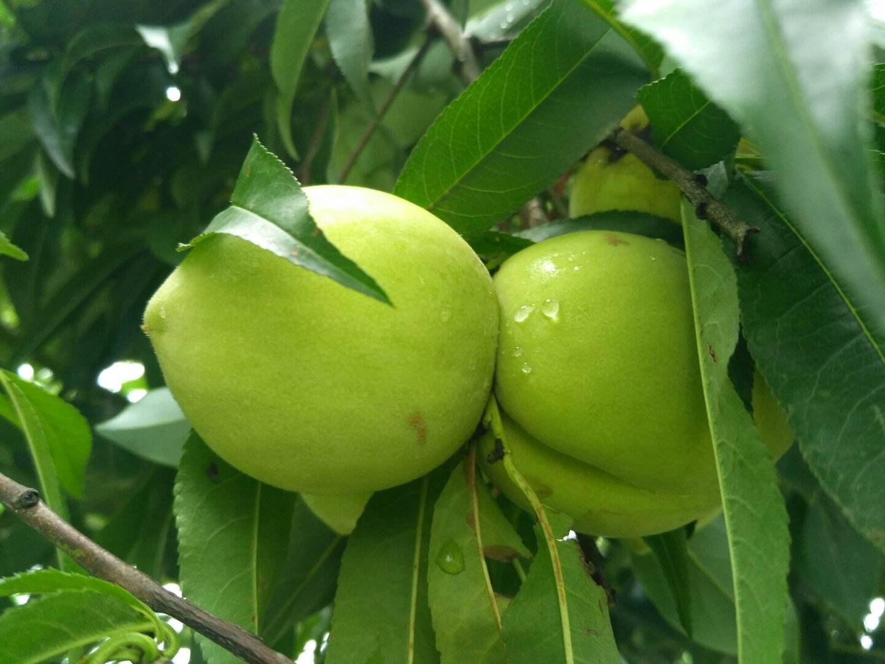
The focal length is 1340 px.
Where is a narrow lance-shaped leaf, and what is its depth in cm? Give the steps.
Pixel: (284, 223)
Endpoints: (236, 180), (389, 303)
Apparent size = sqrt((389 - 236)^2 + (303 - 180)^2) = 196 px
Physical size: about 3.3 cm
Depth = focal length * physical size / apparent size = 1340 * 3.3 / 196 = 22.6 cm
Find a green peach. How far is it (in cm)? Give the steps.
Pixel: (333, 348)
Endpoints: (163, 367), (495, 332)
Apparent size = sqrt((495 - 163)^2 + (367 - 332)^2) = 334 px
Physical size: about 6.0 cm
Depth = focal length * physical size / apparent size = 1340 * 6.0 / 334 = 24.1 cm
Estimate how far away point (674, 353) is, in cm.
24.7
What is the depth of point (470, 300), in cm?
25.5
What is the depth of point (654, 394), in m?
0.245
